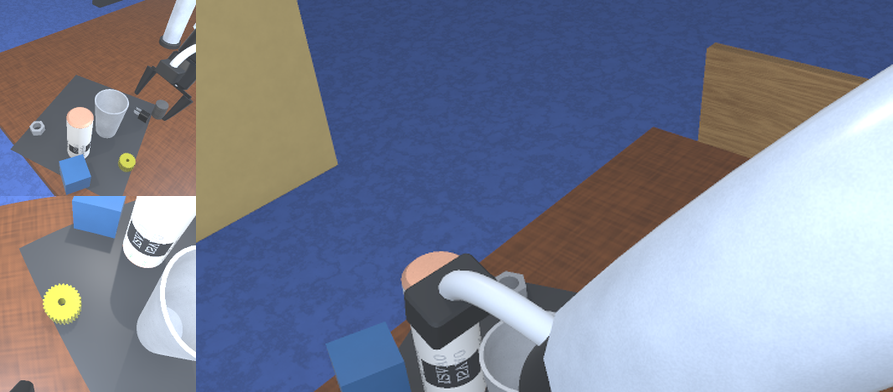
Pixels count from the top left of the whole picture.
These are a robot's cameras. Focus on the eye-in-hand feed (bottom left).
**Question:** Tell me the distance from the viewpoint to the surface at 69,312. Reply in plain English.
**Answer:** Measured from the camera, the surface at 69,312 is 20.8 centimetres away.

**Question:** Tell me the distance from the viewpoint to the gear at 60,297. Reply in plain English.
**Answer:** Measured from the camera, the gear at 60,297 is 21.2 centimetres away.

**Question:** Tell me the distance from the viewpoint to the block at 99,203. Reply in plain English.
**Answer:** Measured from the camera, the block at 99,203 is 21.3 centimetres away.

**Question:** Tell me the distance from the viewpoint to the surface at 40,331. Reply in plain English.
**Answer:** Measured from the camera, the surface at 40,331 is 22.2 centimetres away.

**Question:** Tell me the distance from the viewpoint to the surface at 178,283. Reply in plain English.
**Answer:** Measured from the camera, the surface at 178,283 is 18.3 centimetres away.

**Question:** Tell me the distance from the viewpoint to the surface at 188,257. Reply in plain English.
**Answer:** Measured from the camera, the surface at 188,257 is 14.3 centimetres away.

